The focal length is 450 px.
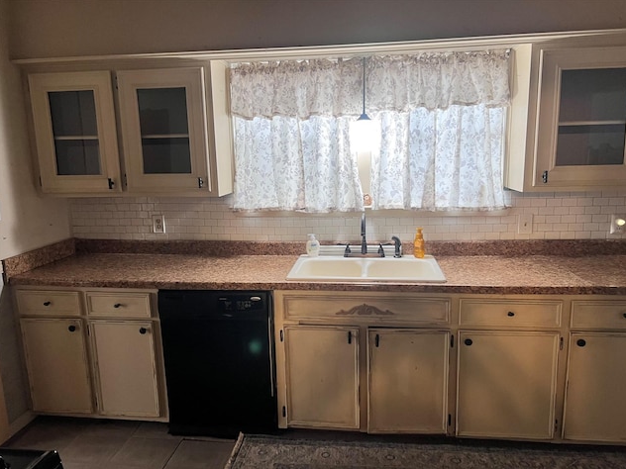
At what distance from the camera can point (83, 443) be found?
2.41 meters

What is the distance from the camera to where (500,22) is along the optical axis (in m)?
2.16

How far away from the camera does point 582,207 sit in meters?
2.54

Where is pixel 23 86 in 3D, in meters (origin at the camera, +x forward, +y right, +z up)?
(2.48, -1.59, 0.81)

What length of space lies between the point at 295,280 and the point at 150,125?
1.17 meters

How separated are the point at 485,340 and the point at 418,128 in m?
1.20

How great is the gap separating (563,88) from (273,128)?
59.6 inches

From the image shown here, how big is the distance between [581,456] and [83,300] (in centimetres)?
262

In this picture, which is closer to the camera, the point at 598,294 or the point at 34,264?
the point at 598,294

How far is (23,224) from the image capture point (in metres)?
2.53

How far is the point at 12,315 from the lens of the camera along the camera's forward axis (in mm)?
2456

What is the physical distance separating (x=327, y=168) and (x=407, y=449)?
5.15 feet

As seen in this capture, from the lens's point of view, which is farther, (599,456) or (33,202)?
(33,202)

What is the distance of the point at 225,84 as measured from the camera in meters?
2.61

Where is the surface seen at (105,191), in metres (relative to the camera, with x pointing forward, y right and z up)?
(2.52, -1.16, 0.24)

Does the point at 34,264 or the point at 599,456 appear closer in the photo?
the point at 599,456

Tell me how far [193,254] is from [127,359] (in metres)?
0.73

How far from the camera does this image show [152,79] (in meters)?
2.37

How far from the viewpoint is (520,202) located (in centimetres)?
258

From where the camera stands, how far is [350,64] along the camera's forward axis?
2.51m

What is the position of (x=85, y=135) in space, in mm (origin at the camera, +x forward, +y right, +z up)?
(2501, -1260, 552)
